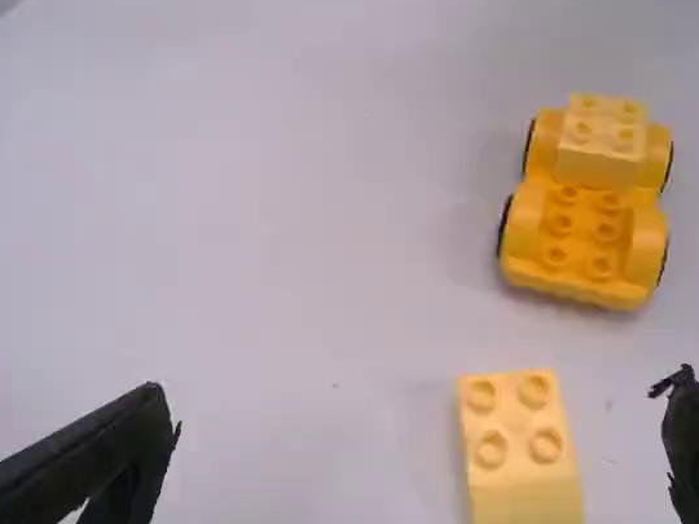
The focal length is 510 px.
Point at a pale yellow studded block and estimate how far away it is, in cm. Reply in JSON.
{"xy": [522, 466], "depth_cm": 13.9}
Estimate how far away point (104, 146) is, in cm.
27.8
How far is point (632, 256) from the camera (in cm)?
17.5
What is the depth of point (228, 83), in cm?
30.6
